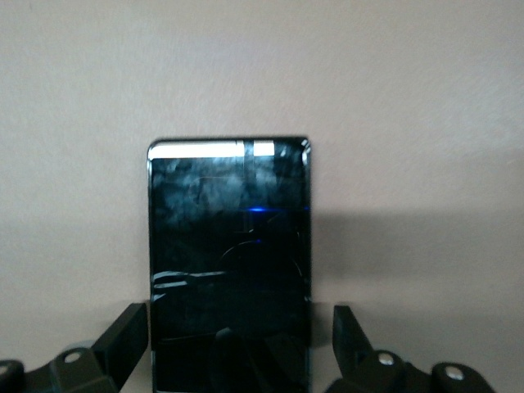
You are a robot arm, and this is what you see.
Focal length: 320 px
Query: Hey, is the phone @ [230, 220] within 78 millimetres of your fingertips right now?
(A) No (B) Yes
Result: (B) Yes
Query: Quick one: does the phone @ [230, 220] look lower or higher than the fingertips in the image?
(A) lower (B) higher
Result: (B) higher
